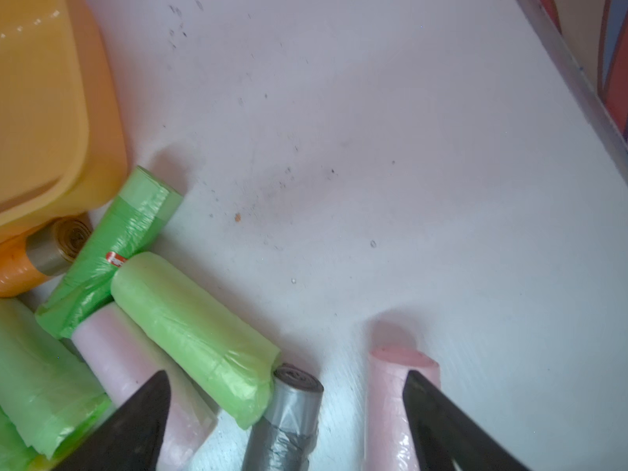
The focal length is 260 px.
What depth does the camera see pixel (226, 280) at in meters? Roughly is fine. 0.24
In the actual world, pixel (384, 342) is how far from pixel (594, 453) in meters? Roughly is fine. 0.17
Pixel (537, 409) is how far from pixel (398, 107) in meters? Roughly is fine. 0.26
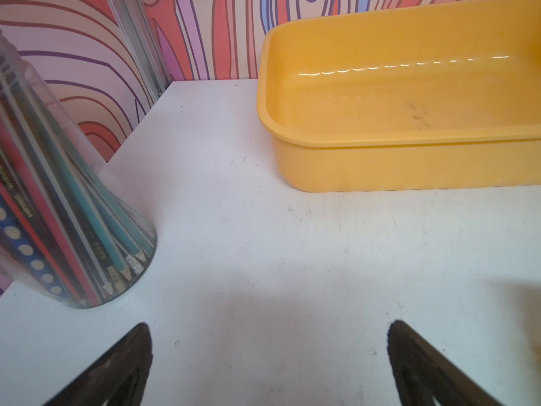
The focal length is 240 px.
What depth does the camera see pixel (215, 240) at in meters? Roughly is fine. 0.20
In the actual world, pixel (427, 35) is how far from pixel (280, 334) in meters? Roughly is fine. 0.38
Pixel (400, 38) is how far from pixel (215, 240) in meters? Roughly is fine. 0.34
